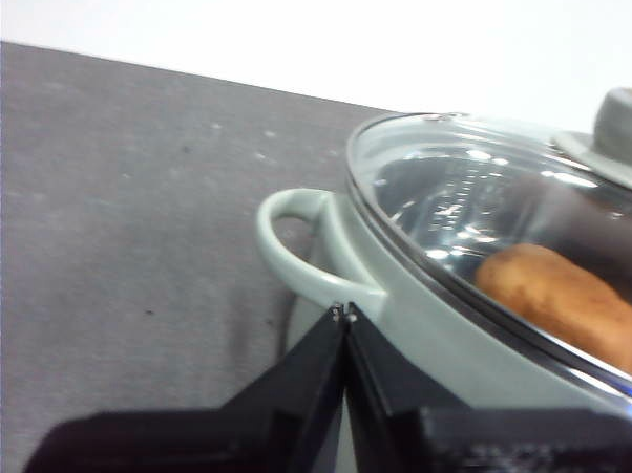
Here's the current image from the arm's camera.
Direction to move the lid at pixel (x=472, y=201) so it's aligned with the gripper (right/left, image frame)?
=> left
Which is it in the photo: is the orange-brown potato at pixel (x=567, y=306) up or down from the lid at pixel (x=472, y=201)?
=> down
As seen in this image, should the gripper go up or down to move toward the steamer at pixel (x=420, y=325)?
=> down
